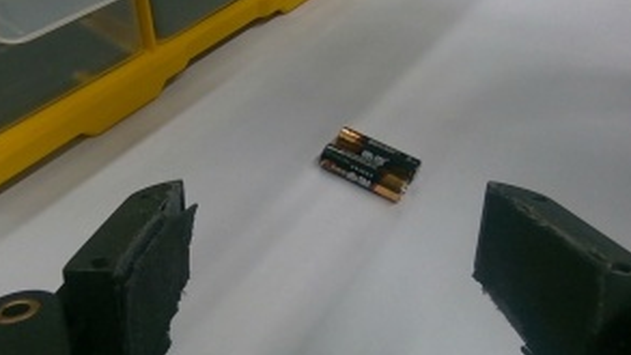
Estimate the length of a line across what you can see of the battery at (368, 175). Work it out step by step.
Physical size ≈ 4.8 cm
Opposite edges: (324, 152), (400, 193)
Size in the image = √((400 − 324)² + (193 − 152)²) = 86 px
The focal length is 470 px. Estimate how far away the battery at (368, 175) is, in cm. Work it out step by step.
Distance = focal length × physical size ÷ size in the image = 470 × 4.8 ÷ 86 = 26.2 cm
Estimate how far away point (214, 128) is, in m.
0.289
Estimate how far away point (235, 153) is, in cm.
27.6
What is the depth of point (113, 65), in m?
0.277
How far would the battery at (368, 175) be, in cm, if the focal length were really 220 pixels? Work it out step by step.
Distance = focal length × physical size ÷ size in the image = 220 × 4.8 ÷ 86 = 12.3 cm
